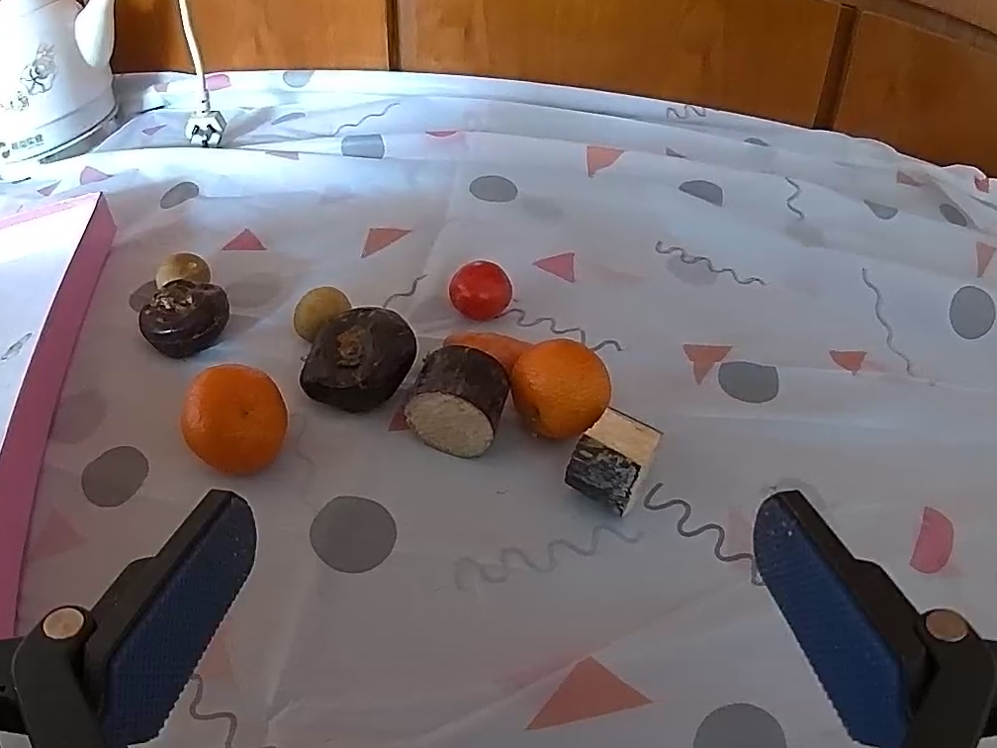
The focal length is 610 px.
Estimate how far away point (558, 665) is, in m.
0.163
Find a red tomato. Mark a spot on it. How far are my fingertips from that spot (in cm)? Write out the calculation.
Where the fingertips would meet: at (508, 481), depth ~ 12.9 cm
Red tomato: at (480, 289), depth ~ 28.7 cm
Forward = object depth - fingertip depth = 28.7 - 12.9 = 15.8 cm
Right of the fingertips ~ -1.2 cm
Down from the fingertips ~ -4.8 cm
Total distance = sqrt(forward**2 + right**2 + down**2) = sqrt(15.8**2 + (-1.2)**2 + (-4.8)**2) = 16.6 cm
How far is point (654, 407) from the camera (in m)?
0.254
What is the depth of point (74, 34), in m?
0.405
